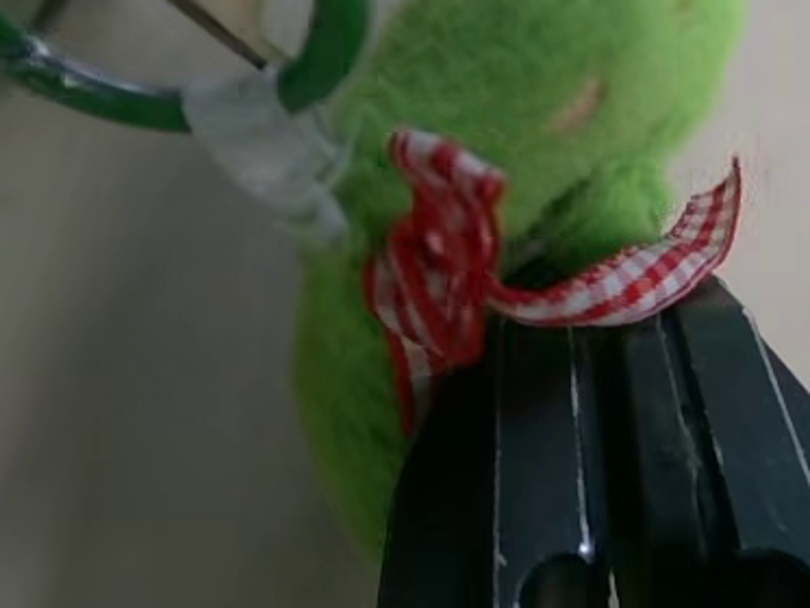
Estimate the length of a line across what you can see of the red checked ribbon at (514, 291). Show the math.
Physical size ≈ 2.5 cm
Endpoints: (365, 277), (665, 306)
Apparent size = sqrt((665 - 365)^2 + (306 - 277)^2) = 301 px
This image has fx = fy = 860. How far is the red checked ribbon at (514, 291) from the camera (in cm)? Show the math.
Distance from the camera = focal length * physical size / apparent size = 860 * 2.5 / 301 = 7.1 cm
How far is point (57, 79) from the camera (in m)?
0.071
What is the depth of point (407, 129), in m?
0.073
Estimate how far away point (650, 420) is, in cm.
6.5
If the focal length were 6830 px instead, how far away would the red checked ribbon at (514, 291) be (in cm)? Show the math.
Distance from the camera = focal length * physical size / apparent size = 6830 * 2.5 / 301 = 56.7 cm
